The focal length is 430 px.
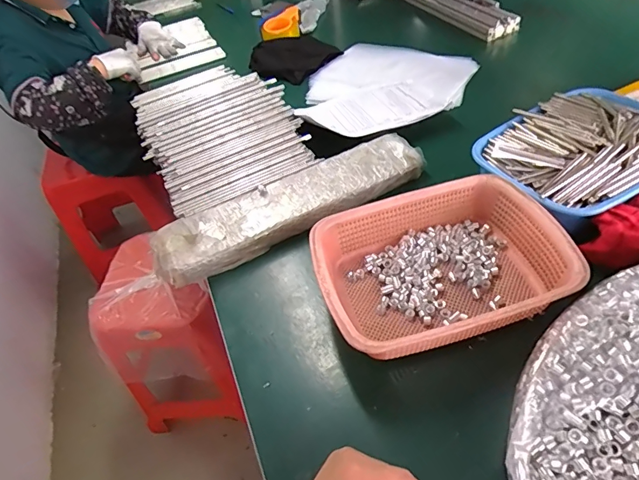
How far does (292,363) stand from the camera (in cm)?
52.8

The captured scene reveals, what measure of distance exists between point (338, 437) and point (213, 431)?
869 mm

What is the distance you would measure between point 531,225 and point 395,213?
174mm

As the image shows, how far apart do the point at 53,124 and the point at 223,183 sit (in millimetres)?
525

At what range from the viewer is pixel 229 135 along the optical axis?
0.77 meters

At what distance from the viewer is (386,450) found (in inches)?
17.46

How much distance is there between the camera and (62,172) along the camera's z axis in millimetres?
1289

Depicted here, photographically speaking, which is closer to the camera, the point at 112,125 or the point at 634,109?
the point at 634,109

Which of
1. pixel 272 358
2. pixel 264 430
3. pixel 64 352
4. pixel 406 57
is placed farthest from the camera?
pixel 64 352

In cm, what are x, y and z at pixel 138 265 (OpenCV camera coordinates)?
(-42.6, 5.9, 101.0)

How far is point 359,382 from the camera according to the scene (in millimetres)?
496

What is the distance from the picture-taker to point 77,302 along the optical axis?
1.53 m

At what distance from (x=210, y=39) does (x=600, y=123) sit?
3.437 ft

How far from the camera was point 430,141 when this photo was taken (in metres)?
0.80

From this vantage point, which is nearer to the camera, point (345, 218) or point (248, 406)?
point (248, 406)

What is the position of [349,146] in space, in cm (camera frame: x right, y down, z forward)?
(5.4, -16.6, 75.9)

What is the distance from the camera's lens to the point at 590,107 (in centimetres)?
65.7

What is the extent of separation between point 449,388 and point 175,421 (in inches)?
37.31

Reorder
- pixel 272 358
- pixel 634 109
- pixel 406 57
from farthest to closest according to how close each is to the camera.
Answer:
pixel 406 57, pixel 634 109, pixel 272 358

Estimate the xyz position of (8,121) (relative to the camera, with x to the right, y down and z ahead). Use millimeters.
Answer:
(-886, -338, 1223)

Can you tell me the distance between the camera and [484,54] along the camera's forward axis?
3.391 ft

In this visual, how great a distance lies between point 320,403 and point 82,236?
4.484 ft

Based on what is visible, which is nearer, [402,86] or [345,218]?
[345,218]
